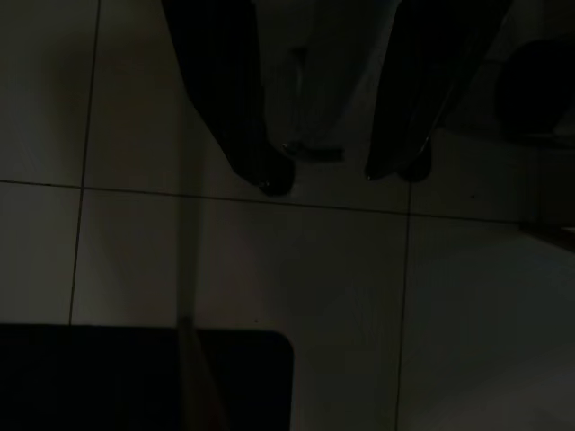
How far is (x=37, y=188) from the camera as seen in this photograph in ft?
1.968

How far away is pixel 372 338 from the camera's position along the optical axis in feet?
2.173

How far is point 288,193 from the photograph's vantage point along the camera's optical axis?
0.647 metres

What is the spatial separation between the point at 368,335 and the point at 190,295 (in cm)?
33.4

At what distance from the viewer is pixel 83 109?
0.616m

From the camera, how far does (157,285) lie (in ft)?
2.022

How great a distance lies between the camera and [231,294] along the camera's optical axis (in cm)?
63.0

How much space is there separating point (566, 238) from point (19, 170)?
0.942 metres

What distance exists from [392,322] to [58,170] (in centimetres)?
65.4

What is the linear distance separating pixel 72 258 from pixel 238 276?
0.929 ft

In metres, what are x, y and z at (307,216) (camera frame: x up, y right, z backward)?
(0.010, 0.038, -0.650)

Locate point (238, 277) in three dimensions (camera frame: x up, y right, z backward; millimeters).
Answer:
(-99, -85, -633)

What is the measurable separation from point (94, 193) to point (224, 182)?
0.221 m

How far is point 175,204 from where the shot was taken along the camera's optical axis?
62.5 cm

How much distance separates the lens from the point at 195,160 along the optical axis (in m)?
0.633

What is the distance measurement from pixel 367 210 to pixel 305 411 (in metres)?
0.384

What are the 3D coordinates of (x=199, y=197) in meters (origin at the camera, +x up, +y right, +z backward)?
(0.045, -0.154, -0.631)

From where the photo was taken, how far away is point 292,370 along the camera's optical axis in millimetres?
642
